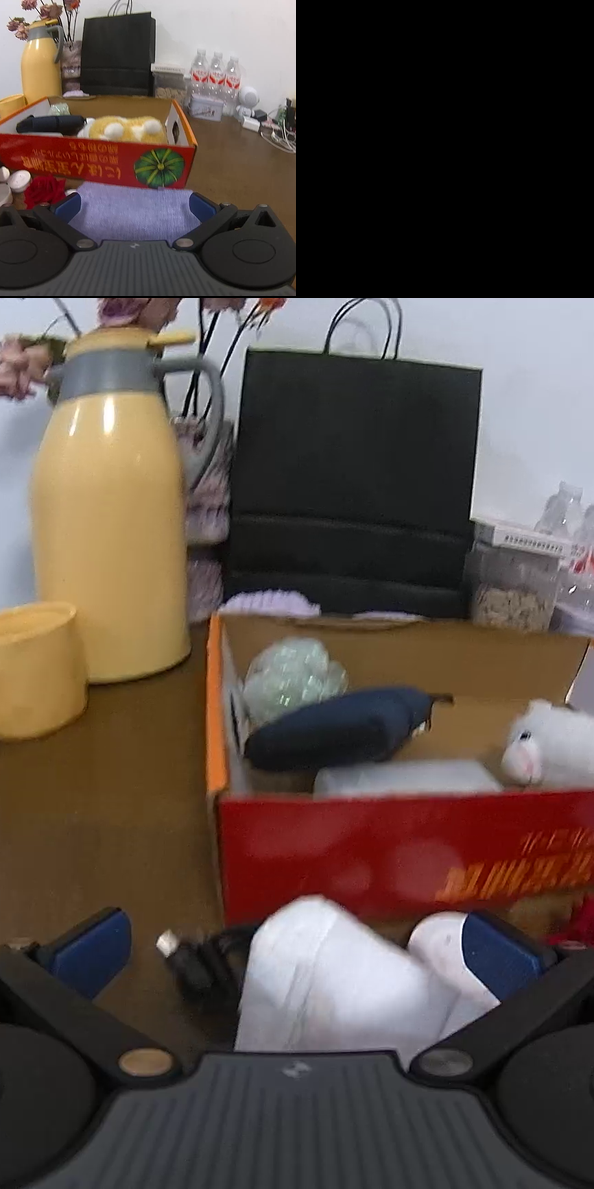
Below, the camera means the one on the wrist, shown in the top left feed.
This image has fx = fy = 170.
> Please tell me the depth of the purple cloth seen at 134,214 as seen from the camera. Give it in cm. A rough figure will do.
Depth: 17cm.
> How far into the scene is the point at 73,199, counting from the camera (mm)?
Depth: 113mm.
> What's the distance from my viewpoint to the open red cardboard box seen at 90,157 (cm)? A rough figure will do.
That's 19cm.
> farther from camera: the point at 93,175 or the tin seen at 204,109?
The tin seen at 204,109 is further away.
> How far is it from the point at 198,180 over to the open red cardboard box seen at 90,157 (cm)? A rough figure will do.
~16cm
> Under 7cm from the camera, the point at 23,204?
nope
